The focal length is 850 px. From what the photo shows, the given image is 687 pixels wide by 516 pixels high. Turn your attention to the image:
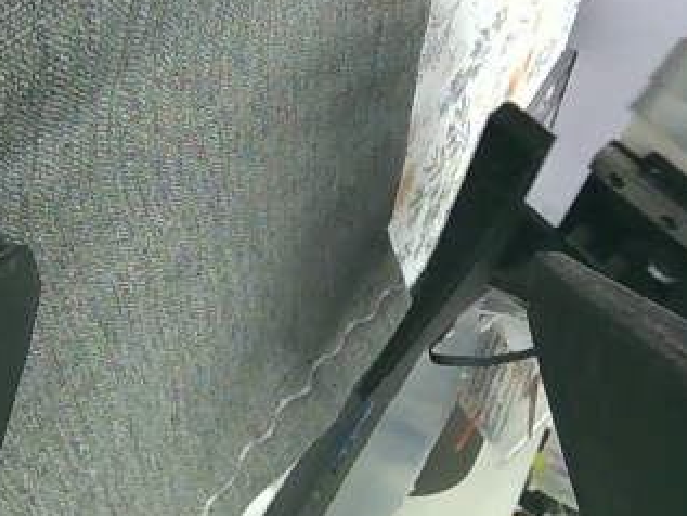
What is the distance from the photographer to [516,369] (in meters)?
1.153

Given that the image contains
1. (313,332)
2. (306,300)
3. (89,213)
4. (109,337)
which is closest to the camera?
(89,213)

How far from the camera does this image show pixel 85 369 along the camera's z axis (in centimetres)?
18.3

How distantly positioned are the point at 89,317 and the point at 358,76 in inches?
4.66

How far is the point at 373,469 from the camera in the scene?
71.3 cm

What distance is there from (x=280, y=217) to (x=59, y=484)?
0.097 m

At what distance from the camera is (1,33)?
11.4 cm

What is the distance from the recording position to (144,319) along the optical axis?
7.85 inches

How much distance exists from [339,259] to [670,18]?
60.2 cm

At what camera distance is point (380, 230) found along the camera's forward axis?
1.122 feet

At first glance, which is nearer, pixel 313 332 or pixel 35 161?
pixel 35 161

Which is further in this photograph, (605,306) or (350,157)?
(350,157)

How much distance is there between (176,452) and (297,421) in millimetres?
101

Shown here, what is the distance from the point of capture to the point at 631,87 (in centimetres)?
84.8

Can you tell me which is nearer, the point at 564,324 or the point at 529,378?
the point at 564,324

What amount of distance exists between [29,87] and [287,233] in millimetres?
141

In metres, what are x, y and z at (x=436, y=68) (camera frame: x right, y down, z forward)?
(0.042, -0.085, 0.379)

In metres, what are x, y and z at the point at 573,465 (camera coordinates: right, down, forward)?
(0.034, 0.030, 0.133)

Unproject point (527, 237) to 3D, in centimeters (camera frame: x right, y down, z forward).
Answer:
(6.6, -0.8, 31.5)

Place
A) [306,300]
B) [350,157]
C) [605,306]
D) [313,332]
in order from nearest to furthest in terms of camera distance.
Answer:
1. [605,306]
2. [350,157]
3. [306,300]
4. [313,332]

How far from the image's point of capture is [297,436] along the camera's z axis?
355 mm

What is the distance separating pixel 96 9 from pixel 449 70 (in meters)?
0.290

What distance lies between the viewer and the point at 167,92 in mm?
167
